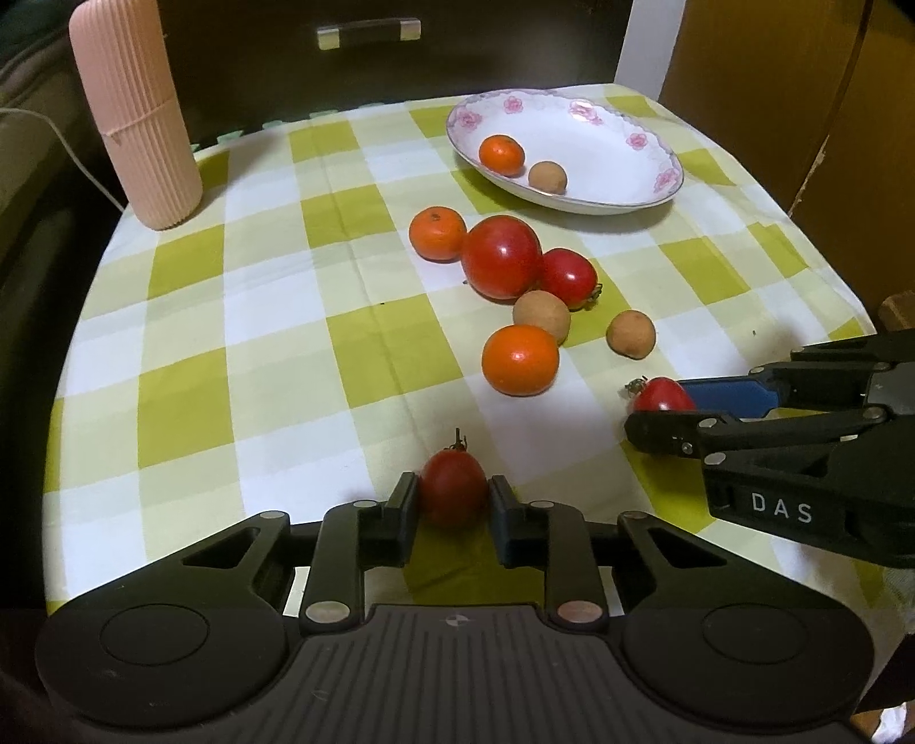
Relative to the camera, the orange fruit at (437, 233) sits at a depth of 0.221 m.
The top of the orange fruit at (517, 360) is 0.026 m above the table.
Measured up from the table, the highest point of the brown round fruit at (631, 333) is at 0.021 m.
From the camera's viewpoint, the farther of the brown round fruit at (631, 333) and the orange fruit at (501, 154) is the orange fruit.
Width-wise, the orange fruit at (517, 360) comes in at 0.034 m.
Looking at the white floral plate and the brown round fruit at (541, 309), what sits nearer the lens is the brown round fruit.
